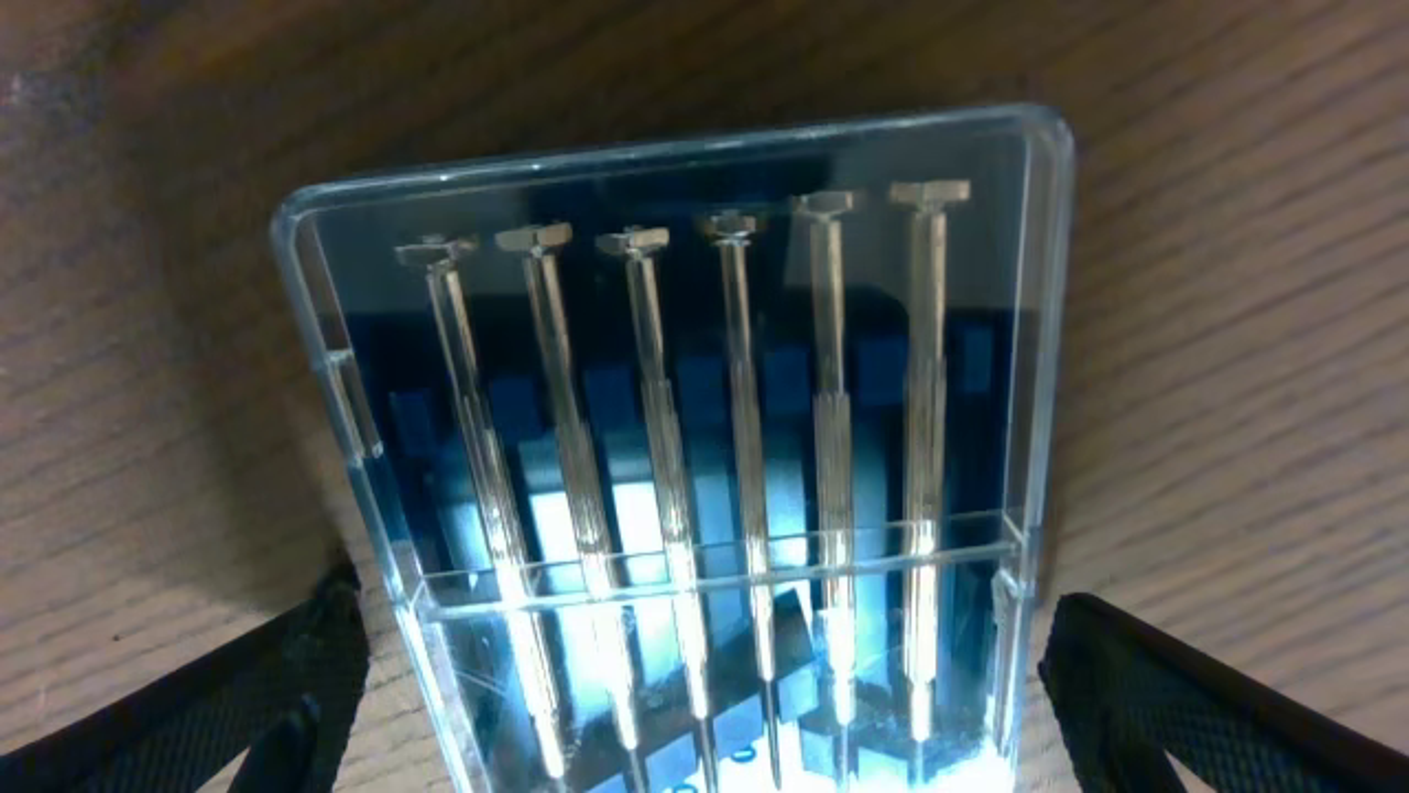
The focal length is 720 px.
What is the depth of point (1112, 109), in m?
0.076
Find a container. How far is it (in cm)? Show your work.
Location: (683, 351)
Edge pixels: (342, 448), (1046, 448)
Size in the image = 1046 - 342 = 704 px
Real size ≈ 8.7 cm
Distance = focal length * real size / size in the image = 720 * 8.7 / 704 = 8.9 cm
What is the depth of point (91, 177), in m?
0.074
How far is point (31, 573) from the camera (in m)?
0.093
